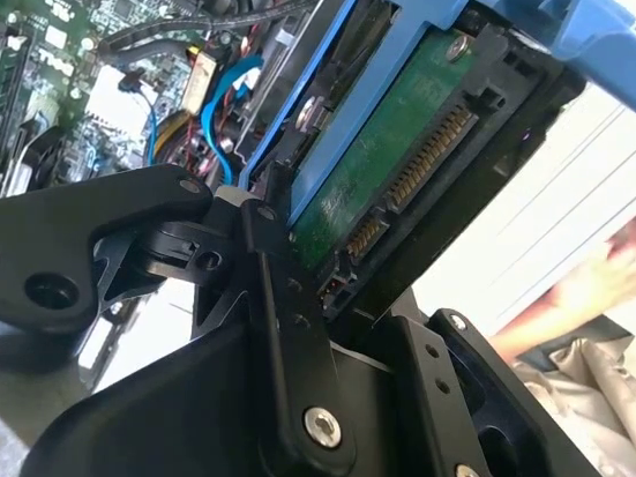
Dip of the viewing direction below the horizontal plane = 54°
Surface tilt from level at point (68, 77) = 4°
